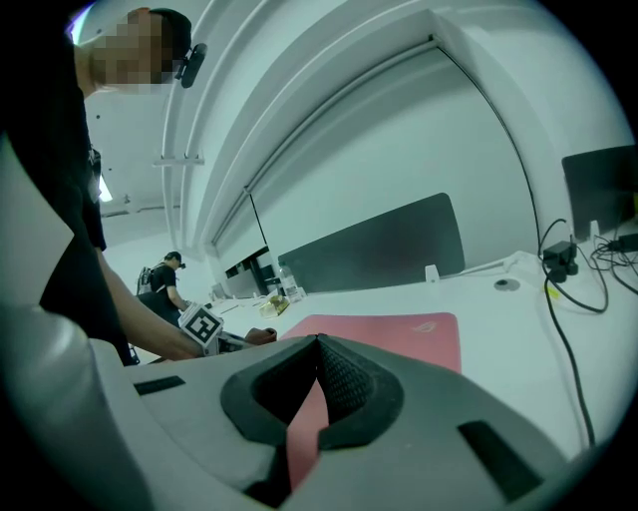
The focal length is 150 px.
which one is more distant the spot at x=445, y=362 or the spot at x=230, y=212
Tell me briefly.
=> The spot at x=230, y=212 is more distant.
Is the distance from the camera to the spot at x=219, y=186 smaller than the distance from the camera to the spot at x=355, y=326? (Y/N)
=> N
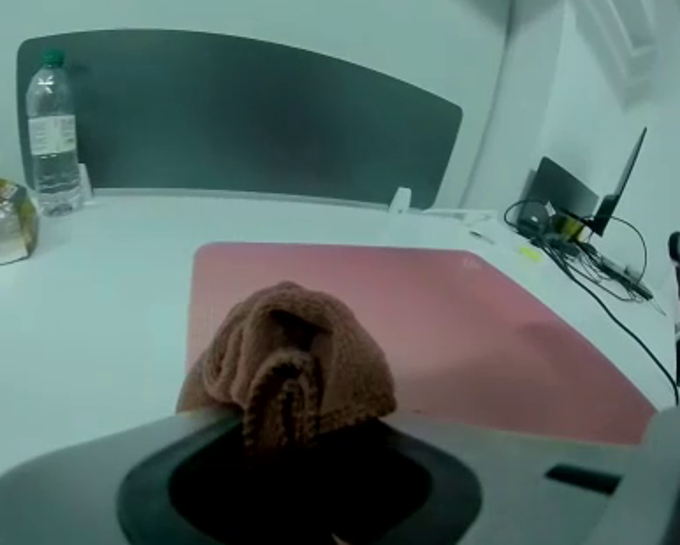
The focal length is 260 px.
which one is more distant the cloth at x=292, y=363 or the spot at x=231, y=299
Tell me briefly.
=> The spot at x=231, y=299 is more distant.
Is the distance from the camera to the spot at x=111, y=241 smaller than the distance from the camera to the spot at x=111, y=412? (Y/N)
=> N
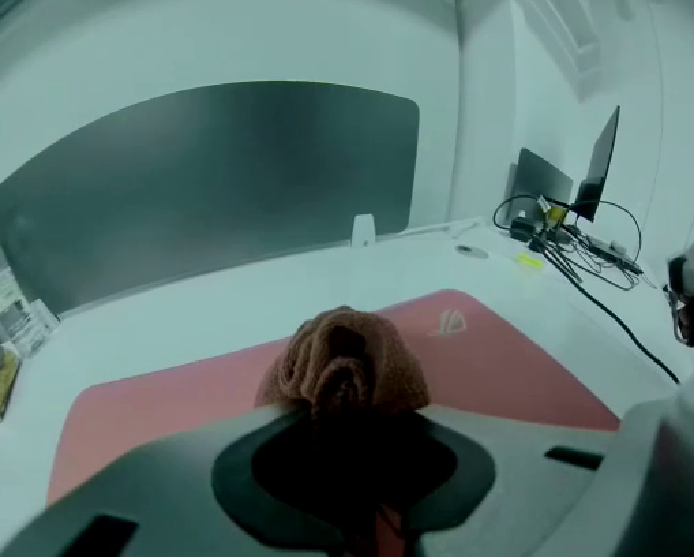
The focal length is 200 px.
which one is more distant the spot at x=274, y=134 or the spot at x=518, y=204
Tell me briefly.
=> The spot at x=518, y=204 is more distant.
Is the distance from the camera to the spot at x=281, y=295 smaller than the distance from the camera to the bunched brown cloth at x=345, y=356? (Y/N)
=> N
